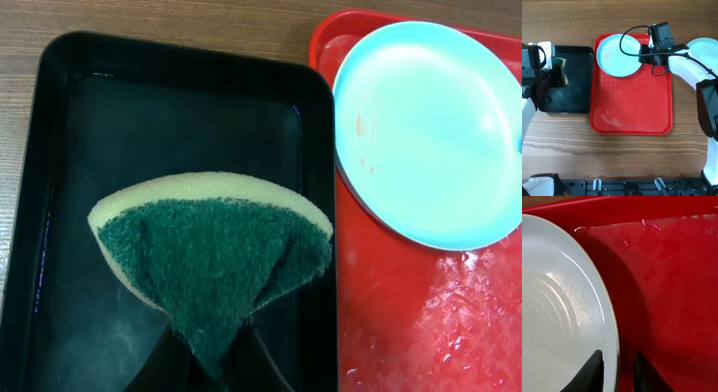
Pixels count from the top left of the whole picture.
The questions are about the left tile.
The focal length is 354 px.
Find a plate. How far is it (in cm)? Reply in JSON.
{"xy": [430, 131], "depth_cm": 29.3}
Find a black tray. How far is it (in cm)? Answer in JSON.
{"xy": [61, 196], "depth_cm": 22.9}
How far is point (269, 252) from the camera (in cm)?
7.6
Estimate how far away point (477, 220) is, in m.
0.283
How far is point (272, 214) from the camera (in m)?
0.075
